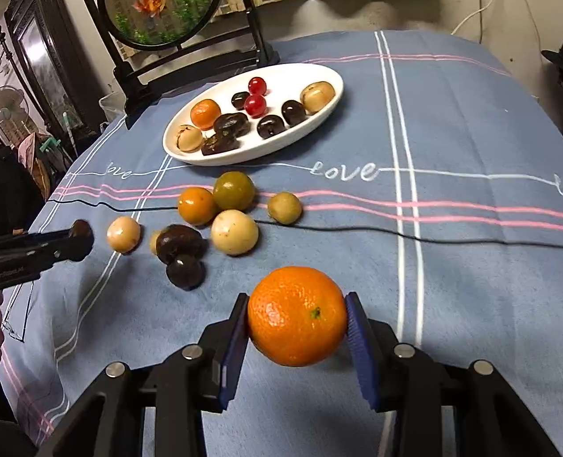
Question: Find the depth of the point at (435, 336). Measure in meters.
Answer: around 0.138 meters

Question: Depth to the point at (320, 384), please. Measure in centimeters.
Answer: around 14.5 centimeters

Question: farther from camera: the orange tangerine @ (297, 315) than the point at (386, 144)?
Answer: no

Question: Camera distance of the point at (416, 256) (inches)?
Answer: around 6.9 inches

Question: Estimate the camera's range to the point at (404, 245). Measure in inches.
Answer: around 7.2 inches

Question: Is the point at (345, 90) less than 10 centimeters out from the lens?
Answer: no

